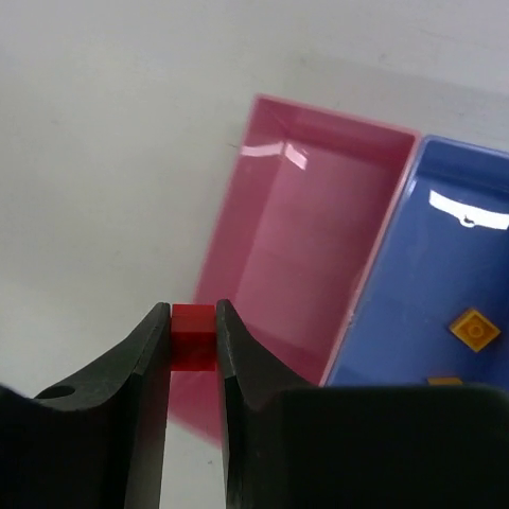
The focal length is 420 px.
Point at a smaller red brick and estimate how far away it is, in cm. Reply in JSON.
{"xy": [192, 345], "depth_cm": 12.7}
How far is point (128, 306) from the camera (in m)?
0.312
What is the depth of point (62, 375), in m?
0.341
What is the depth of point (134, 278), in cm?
31.0
